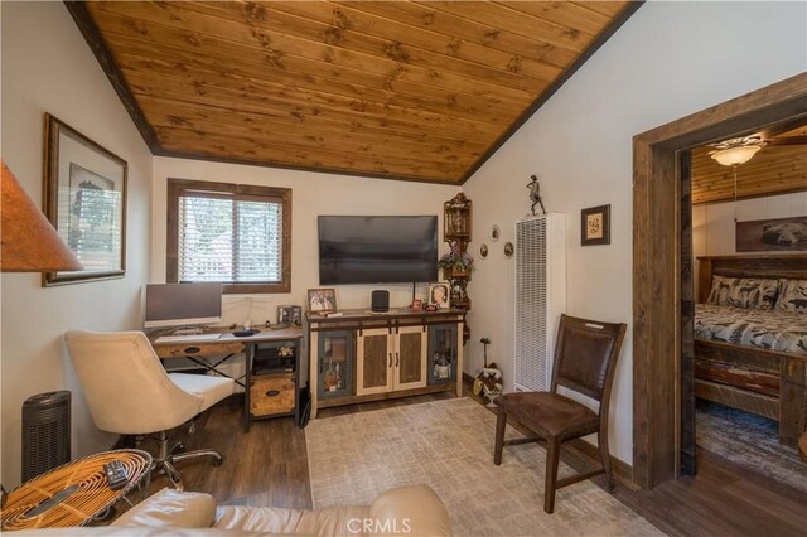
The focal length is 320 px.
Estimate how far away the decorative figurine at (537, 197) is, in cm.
284.8
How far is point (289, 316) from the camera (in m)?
3.303
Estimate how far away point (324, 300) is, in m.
3.383
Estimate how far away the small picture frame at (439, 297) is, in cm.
368.4
